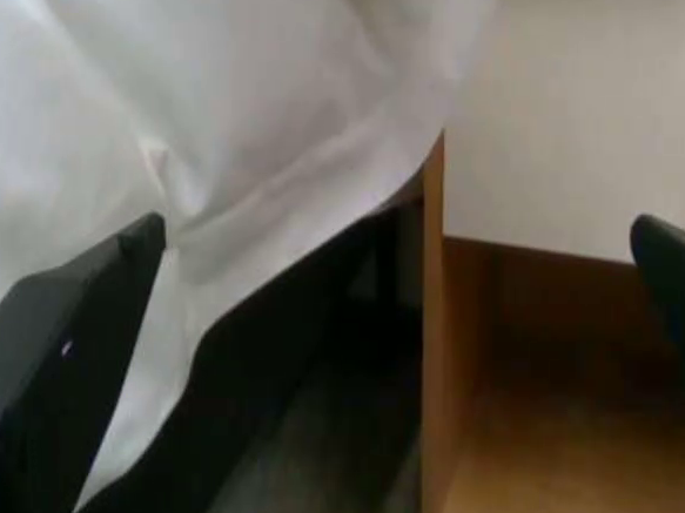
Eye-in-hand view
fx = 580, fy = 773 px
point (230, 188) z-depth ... 20.7 cm.
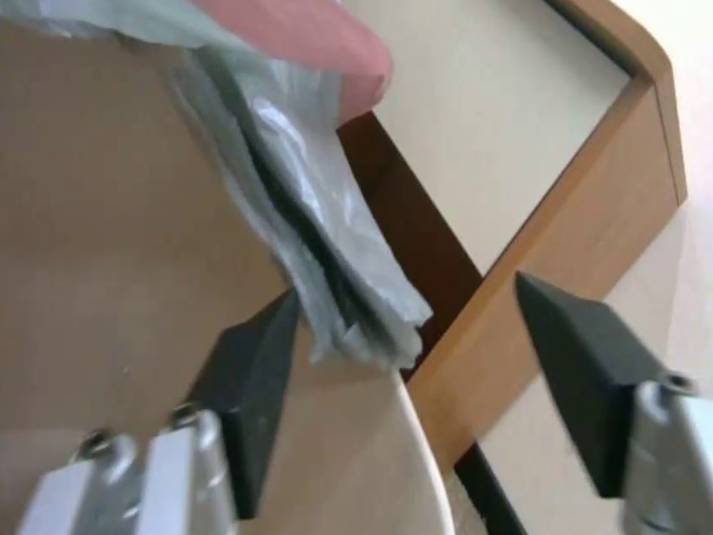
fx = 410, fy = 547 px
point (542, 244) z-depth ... 32.0 cm.
